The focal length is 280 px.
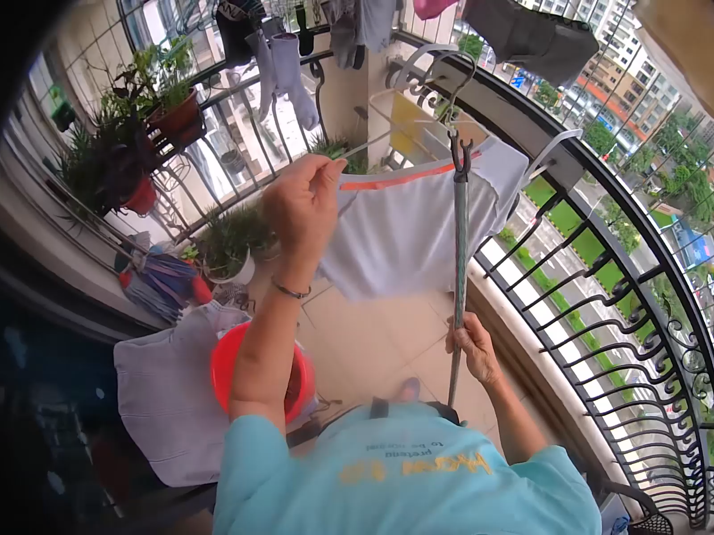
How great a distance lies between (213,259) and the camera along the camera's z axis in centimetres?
144.4

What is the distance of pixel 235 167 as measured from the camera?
1351 millimetres

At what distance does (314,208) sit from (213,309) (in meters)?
0.876

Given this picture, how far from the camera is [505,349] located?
1265 mm

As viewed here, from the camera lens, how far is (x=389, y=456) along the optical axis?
24.3 cm

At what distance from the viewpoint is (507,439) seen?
0.367 m

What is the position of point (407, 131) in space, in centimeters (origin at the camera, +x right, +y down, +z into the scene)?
(14.9, -43.6, 79.3)

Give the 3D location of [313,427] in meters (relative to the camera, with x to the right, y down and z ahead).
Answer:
(-0.159, 0.518, 0.785)

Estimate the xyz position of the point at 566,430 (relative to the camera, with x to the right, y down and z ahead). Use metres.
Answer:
(1.170, 0.957, 1.028)

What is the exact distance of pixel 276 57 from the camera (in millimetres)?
536

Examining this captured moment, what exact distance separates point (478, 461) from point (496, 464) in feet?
0.185

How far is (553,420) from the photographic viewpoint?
110.6 cm

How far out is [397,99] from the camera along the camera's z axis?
0.751m

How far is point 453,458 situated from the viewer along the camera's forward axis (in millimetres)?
223
